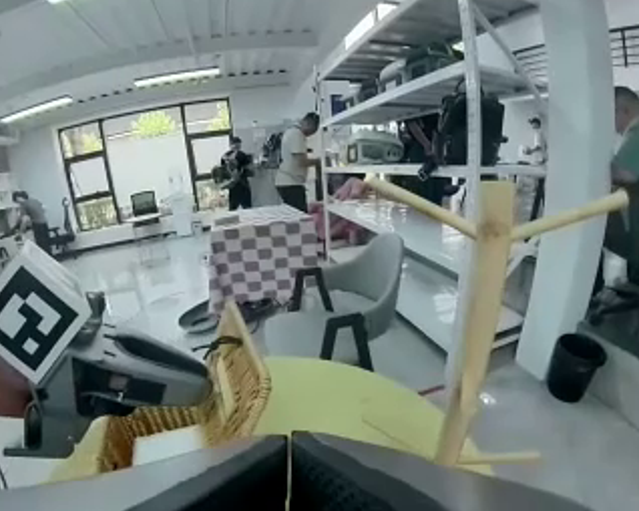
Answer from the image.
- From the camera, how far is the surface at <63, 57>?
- About 2.57 metres
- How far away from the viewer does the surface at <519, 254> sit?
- About 1.40 metres
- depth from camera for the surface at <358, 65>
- About 2.27 metres
